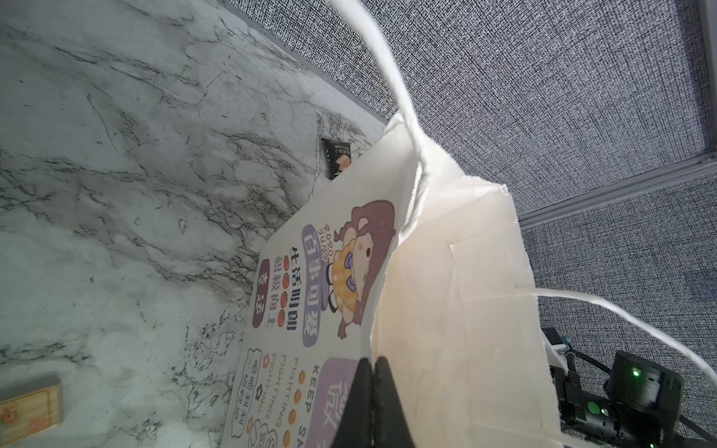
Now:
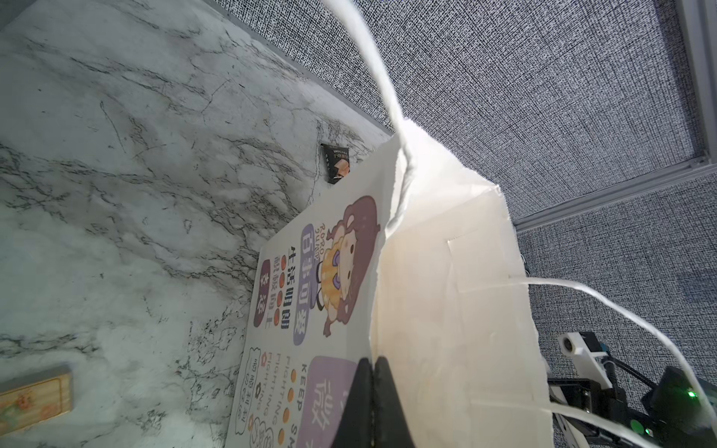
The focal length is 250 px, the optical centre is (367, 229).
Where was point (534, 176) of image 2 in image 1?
[539, 171]
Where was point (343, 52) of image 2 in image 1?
[344, 41]
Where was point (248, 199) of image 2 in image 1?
[245, 197]
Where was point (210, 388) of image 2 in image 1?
[208, 395]
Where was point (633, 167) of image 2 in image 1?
[642, 162]
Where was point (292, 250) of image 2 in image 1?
[294, 250]
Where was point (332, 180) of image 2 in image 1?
[332, 177]
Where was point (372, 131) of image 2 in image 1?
[374, 125]
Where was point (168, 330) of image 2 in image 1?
[163, 336]
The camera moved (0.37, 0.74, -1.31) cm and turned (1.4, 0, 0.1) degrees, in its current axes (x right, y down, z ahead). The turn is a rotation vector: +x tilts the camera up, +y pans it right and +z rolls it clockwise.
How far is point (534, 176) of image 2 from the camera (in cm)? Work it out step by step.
In image 1: (539, 171)
Lens distortion: small
Corrected for the turn = (539, 171) rotated by (-1.4, 0, -0.1) degrees = (538, 177)
Disparity in x = 538 - 534 = 4 px, too small to triangulate
Estimated depth: about 73.9 cm
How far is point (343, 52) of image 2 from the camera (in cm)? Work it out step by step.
In image 1: (344, 41)
Lens distortion: small, but non-square pixels can throw off triangulation
Estimated depth: about 48.7 cm
